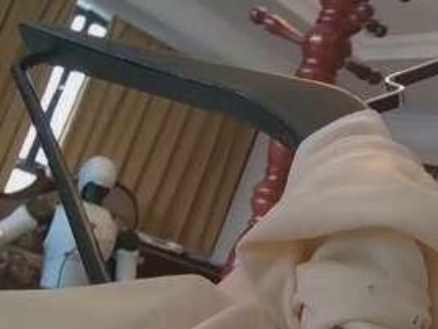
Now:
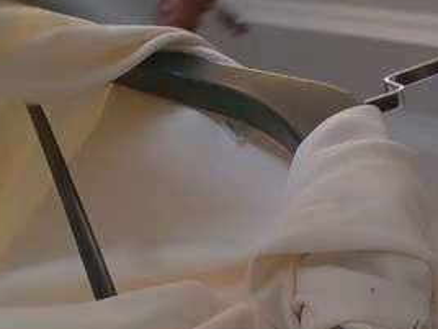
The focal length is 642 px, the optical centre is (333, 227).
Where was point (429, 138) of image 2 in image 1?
out of view
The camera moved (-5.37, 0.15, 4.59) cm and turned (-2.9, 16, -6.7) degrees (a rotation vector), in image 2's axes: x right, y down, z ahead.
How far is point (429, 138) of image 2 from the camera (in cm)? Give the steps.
Same point in image 1: out of view, so can't triangulate
Estimated depth ~ 431.1 cm
